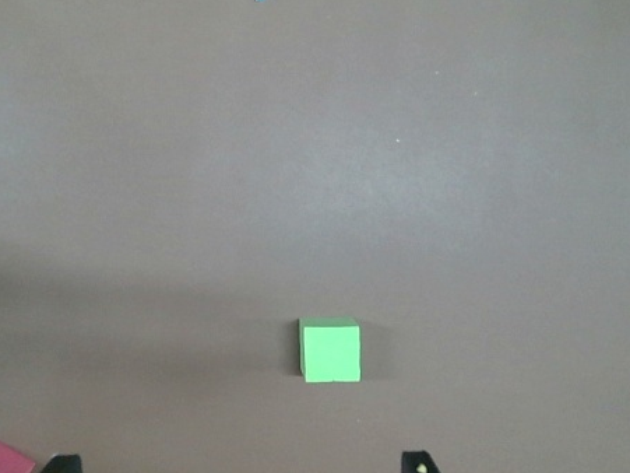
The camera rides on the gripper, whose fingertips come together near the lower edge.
The green cube lies roughly 0.412 metres from the fingertips.
